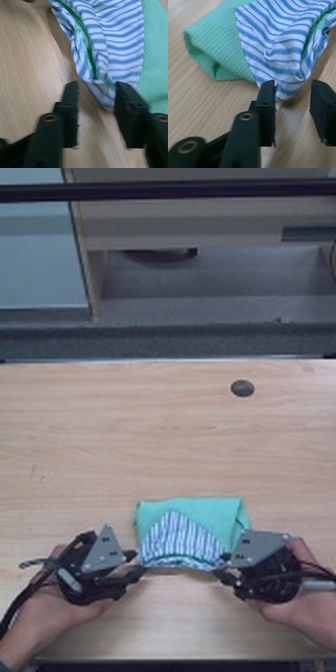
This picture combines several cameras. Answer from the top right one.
Query: Give me the range from the camera to the garment at (x=283, y=42). (in cm)
Result: Roughly 10.0 centimetres.
Query: What's the difference between how far the spot at (x=179, y=117) is and how far the spot at (x=297, y=132) is from the camera? (in cm)
Result: Roughly 3.1 centimetres.
Query: Is the spot at (x=208, y=87) nearer to the camera than the spot at (x=299, y=106), or the other way round?
Result: The spot at (x=299, y=106).
